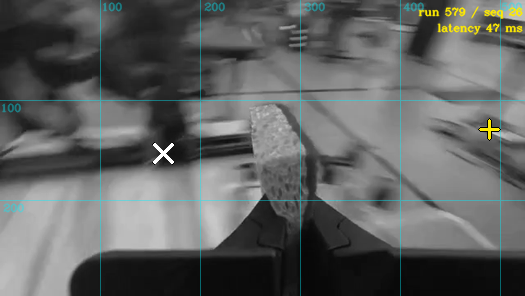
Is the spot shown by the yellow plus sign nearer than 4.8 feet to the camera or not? no
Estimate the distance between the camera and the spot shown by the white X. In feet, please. 2 feet
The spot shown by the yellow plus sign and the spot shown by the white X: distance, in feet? 12 feet
